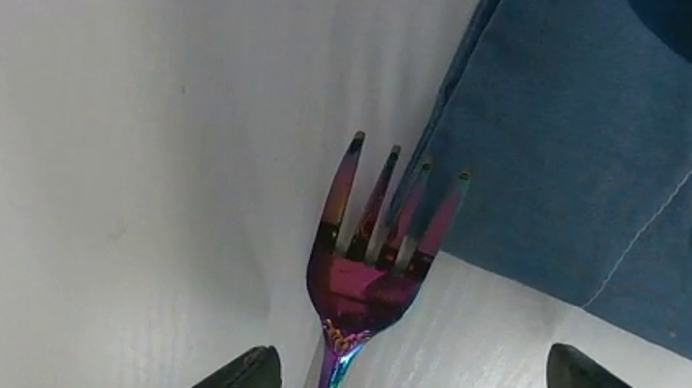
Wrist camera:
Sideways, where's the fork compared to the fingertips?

1.1 cm left

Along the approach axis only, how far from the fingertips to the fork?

1.2 cm

